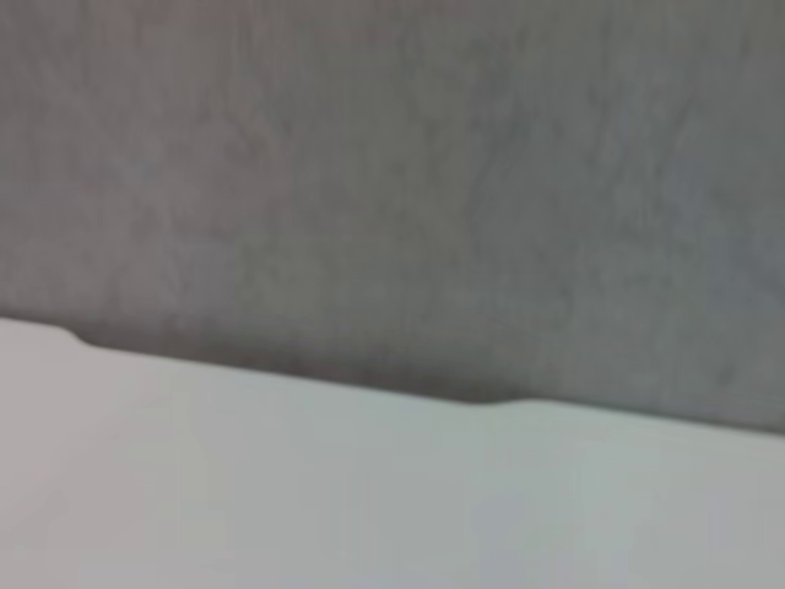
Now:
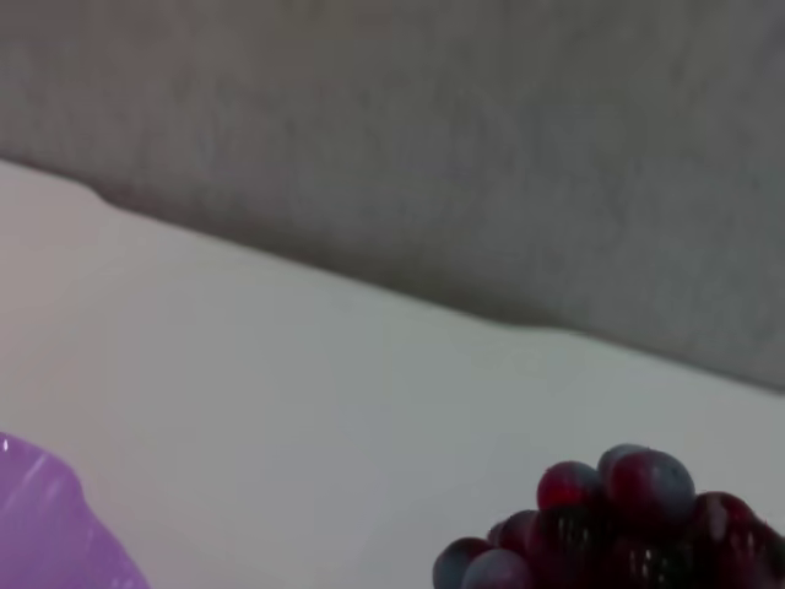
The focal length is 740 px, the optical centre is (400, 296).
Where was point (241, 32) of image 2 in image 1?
[187, 169]
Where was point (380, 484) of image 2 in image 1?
out of view
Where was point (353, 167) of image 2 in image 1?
[311, 276]
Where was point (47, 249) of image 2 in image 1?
[29, 402]
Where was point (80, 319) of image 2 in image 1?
[65, 473]
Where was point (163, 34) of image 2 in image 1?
[115, 180]
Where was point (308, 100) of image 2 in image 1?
[259, 221]
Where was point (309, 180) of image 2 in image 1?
[272, 294]
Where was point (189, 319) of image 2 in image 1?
[170, 454]
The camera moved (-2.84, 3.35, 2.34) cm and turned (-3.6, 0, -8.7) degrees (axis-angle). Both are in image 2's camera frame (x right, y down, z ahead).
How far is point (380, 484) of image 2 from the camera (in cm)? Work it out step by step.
Same point in image 1: out of view, so can't triangulate
Estimated depth ~ 35.8 cm
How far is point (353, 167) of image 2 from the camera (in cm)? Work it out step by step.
Same point in image 1: (311, 276)
Lens distortion: small
With the camera's turn undone = (311, 276) rotated by (3.6, 0, 8.7) degrees = (318, 216)
Shift in y = 216 - 167 = 49 px
Pixels from centre = 216 - 296 = -80 px
Depth = (focal length * move down - pixels from centre * move ahead) / shift = (740 * 3.35 - (-80) * 2.34) / 49 = (2479 - (-187.2)) / 49 = 2666.2 / 49 = 54.4 cm
